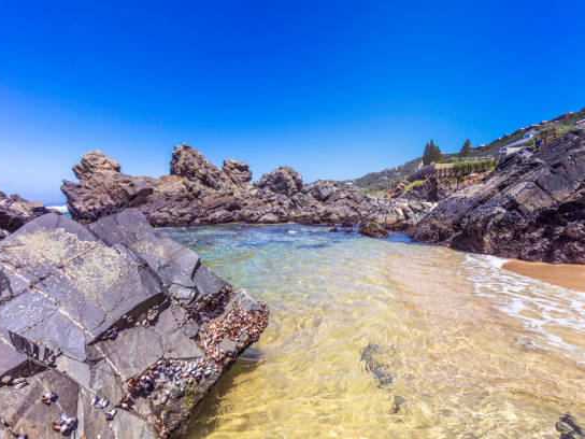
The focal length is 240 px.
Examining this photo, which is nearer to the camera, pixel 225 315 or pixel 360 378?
pixel 360 378

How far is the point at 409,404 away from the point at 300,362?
215 cm

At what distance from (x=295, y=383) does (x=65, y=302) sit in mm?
4309

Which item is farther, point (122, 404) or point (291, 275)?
point (291, 275)

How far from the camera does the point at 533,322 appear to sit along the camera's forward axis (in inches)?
258

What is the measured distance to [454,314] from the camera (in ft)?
23.2

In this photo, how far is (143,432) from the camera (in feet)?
10.7

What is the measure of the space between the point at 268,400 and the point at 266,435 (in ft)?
2.09

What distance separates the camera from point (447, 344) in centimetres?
570

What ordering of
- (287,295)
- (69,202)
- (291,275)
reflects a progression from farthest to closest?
(69,202), (291,275), (287,295)

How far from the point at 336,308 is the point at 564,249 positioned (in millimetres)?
11995

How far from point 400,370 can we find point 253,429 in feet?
9.94

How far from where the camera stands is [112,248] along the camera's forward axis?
501 cm

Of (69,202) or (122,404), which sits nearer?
(122,404)

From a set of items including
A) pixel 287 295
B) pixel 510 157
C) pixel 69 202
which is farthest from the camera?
pixel 69 202

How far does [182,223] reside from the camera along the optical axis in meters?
41.3

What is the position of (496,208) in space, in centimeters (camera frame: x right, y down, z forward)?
(1183, -65, 1456)

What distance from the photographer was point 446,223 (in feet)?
62.9

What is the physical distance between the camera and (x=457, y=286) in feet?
30.7

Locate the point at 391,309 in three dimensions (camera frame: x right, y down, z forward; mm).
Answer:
(3029, 2763, 7569)

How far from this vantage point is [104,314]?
4.06 m

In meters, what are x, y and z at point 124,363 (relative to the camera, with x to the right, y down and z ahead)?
(-2.68, 2.28, 3.78)

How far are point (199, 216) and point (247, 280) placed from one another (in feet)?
117
